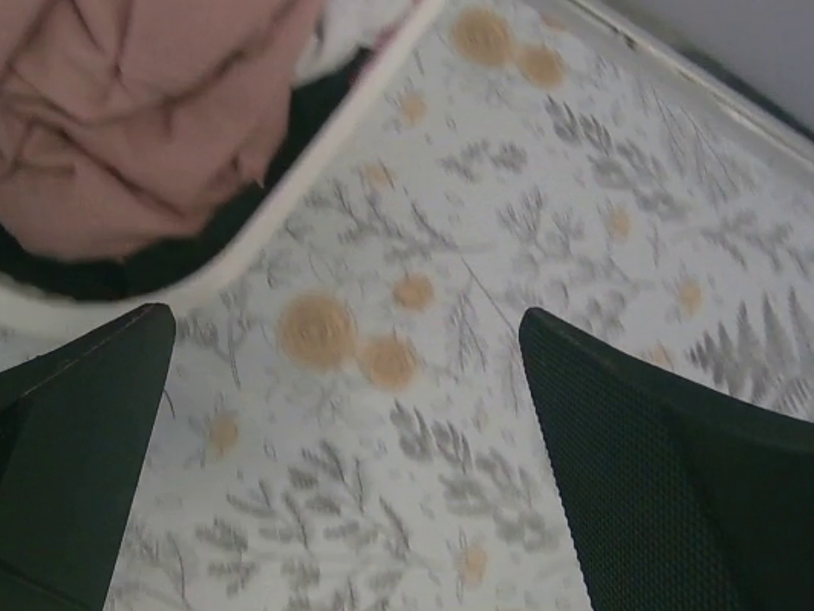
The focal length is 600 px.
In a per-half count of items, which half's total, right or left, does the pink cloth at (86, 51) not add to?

Right.

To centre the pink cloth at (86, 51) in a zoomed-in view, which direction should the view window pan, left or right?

Left.

